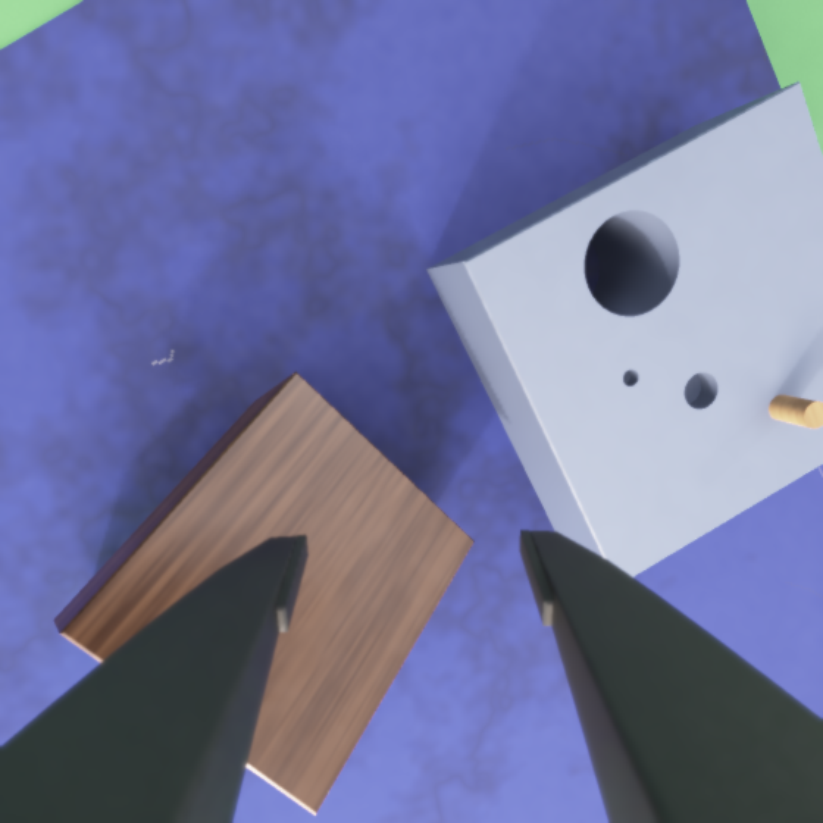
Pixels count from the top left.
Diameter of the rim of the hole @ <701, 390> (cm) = 1.0
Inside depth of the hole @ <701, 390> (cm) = 0.7
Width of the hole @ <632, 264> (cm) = 2.5
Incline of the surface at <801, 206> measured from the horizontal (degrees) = 0
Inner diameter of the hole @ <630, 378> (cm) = 0.4
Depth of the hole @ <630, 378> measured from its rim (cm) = 0.4
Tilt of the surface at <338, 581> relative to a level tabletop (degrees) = 30
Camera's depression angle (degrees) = 75
